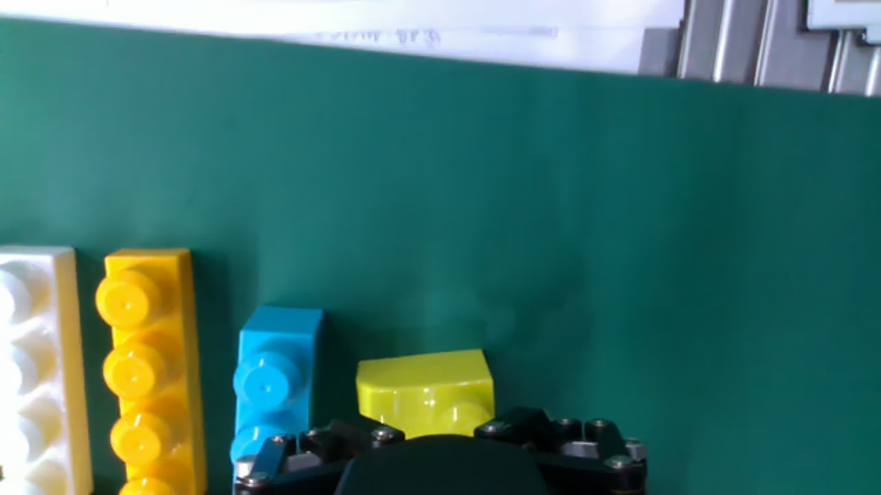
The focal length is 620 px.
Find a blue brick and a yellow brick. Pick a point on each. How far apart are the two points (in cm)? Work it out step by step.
Blue brick: at (280, 332), depth ≈ 26.9 cm
Yellow brick: at (145, 300), depth ≈ 25.9 cm
Offset across the image ≈ 5.5 cm
Depth offset = 26.9 - 25.9 = 1.0 cm
Straight-line distance = √(offset across the image² + depth offset²) = √(5.5² + 1.0²) = 5.6 cm
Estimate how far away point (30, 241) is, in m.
0.288
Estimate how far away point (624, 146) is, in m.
0.301
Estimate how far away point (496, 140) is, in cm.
29.5
